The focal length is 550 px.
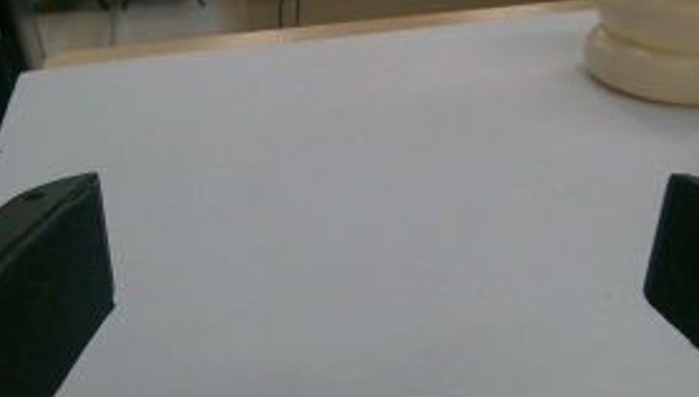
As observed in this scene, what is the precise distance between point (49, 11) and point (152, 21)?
2.377 ft

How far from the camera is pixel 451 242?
0.230 metres

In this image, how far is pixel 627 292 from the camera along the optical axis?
0.209 meters

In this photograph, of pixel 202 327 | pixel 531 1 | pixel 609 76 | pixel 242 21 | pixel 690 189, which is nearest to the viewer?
pixel 690 189

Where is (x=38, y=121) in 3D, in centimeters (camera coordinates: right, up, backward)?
(-18.5, 4.6, -31.4)

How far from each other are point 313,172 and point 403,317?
10.4 centimetres

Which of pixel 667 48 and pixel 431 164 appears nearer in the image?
pixel 431 164

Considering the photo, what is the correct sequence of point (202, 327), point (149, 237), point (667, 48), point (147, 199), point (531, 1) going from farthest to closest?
point (531, 1) → point (667, 48) → point (147, 199) → point (149, 237) → point (202, 327)

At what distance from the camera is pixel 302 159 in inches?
11.14

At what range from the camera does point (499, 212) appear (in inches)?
9.83

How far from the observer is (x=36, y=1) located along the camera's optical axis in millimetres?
3313

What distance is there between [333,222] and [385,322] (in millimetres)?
60

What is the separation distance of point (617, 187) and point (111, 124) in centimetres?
27.5

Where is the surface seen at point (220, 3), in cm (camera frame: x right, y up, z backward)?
(-48.9, 73.5, -201.2)

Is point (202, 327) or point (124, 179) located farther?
point (124, 179)

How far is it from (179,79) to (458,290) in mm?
256

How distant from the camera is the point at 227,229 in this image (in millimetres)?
231

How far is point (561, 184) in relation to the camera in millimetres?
270

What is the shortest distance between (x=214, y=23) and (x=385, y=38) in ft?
8.652

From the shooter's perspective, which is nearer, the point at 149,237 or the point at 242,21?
the point at 149,237

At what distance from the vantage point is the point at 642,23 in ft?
1.083

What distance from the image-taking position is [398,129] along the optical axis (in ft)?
1.032

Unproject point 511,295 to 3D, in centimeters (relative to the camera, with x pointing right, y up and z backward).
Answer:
(5.9, -3.6, -20.6)
